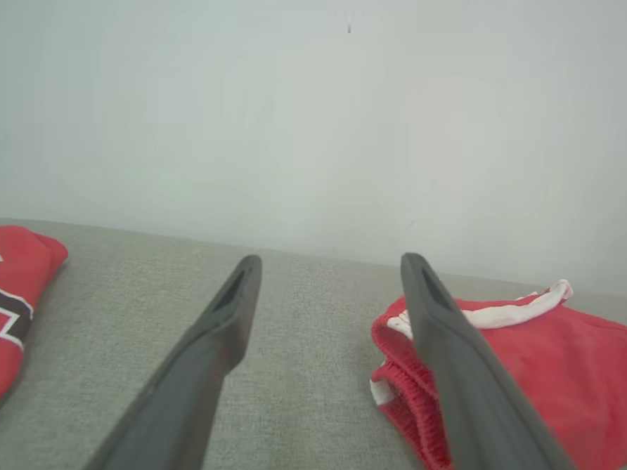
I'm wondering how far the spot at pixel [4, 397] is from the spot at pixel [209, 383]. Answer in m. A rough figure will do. 0.18 meters
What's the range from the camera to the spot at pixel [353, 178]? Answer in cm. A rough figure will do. 49 centimeters
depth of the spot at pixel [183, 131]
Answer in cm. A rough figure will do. 45 centimeters
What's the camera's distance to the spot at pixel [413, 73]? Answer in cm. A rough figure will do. 44 centimeters
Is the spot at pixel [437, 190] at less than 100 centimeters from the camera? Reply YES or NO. YES
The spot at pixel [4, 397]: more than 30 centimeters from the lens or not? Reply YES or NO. NO
